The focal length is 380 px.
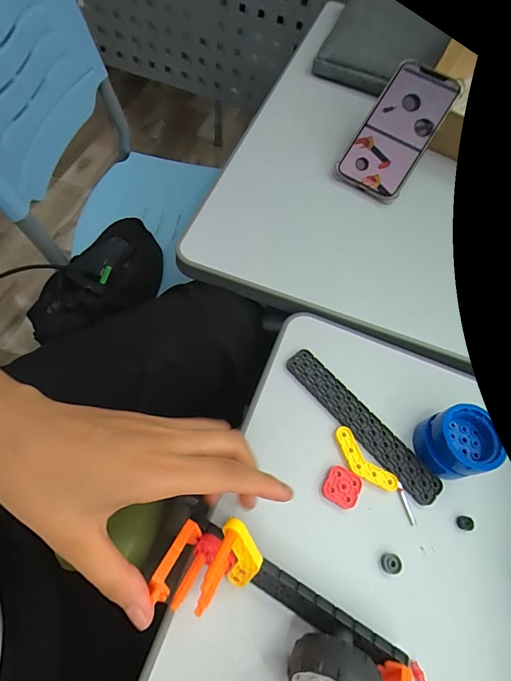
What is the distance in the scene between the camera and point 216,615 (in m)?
0.236

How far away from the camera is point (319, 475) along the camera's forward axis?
28.2 cm

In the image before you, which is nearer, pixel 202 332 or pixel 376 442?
pixel 376 442

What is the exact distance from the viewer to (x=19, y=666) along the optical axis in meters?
0.321

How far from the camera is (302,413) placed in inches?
12.05

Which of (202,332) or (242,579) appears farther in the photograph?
(202,332)

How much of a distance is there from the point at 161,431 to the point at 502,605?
259 millimetres

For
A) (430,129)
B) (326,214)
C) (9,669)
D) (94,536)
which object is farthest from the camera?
(326,214)

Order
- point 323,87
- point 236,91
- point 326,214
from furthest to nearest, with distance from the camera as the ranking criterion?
1. point 236,91
2. point 326,214
3. point 323,87

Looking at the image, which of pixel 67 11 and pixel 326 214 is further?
pixel 326 214

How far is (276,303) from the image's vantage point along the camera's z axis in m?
0.367

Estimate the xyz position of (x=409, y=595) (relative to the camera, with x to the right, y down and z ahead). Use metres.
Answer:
(0.103, 0.170, 0.253)

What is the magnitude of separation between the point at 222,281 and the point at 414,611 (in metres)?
0.299

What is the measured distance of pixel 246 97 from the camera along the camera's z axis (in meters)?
1.245

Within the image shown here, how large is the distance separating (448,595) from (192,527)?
0.181m

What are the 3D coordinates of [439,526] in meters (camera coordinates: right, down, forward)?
(0.135, 0.137, 0.279)

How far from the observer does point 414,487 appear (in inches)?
11.24

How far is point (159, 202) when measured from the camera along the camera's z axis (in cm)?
103.0

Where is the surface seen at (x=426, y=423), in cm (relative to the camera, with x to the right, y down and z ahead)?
(13.7, 6.6, 30.2)

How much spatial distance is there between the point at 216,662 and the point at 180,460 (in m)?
0.130

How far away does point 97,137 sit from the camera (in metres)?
1.344

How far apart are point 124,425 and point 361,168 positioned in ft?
1.351

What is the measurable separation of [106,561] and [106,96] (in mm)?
857
